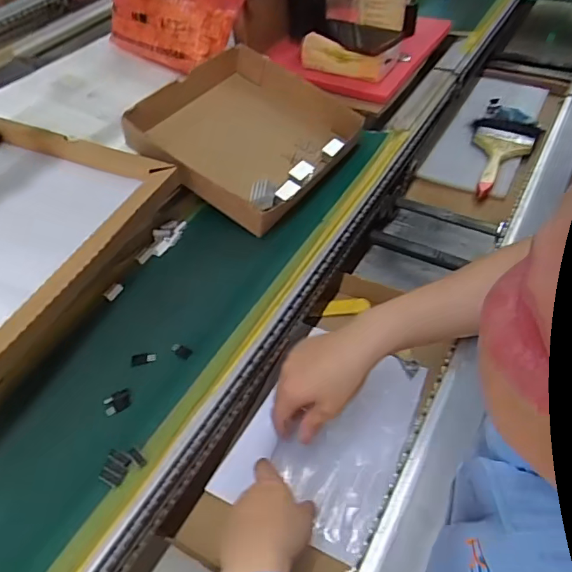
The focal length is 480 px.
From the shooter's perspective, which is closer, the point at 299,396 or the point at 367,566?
the point at 367,566

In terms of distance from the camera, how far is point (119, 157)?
54.8 cm

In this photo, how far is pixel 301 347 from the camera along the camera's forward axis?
0.46 metres

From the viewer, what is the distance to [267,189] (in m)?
0.59

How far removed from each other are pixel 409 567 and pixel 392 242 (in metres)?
0.41

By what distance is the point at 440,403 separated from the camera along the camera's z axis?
416 mm

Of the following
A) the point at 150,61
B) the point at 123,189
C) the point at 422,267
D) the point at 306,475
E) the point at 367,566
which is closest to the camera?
the point at 367,566

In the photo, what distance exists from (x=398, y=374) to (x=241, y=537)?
271 mm

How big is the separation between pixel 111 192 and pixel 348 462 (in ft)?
1.28

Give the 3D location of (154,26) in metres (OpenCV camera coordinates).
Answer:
(-0.191, -0.376, 0.701)

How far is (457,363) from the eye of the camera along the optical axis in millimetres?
443

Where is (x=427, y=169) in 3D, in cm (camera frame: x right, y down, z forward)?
(27.7, -22.8, 94.7)

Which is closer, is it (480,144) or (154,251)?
(154,251)

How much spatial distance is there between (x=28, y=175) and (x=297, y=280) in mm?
325

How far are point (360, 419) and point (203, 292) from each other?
22.1 centimetres

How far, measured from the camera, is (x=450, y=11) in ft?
3.42

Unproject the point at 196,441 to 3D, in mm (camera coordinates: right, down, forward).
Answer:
(-78, 135, 422)

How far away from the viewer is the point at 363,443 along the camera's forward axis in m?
0.51

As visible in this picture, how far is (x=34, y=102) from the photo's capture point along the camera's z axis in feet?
2.23

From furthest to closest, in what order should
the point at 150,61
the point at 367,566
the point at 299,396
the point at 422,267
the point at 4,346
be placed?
the point at 150,61 → the point at 422,267 → the point at 299,396 → the point at 4,346 → the point at 367,566

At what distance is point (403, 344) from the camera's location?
436 mm

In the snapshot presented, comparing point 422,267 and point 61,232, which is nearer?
point 61,232

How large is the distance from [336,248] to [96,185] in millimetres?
283
